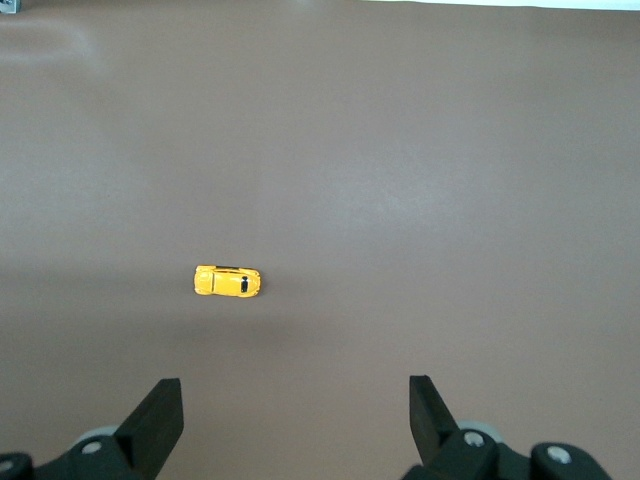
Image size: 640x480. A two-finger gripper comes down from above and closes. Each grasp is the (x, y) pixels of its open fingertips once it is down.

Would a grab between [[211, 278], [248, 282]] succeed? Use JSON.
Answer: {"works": false, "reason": "too_narrow"}

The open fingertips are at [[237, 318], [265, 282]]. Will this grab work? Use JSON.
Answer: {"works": false, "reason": "slips"}

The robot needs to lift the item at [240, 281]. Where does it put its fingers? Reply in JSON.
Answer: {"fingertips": [[229, 299], [230, 261]]}

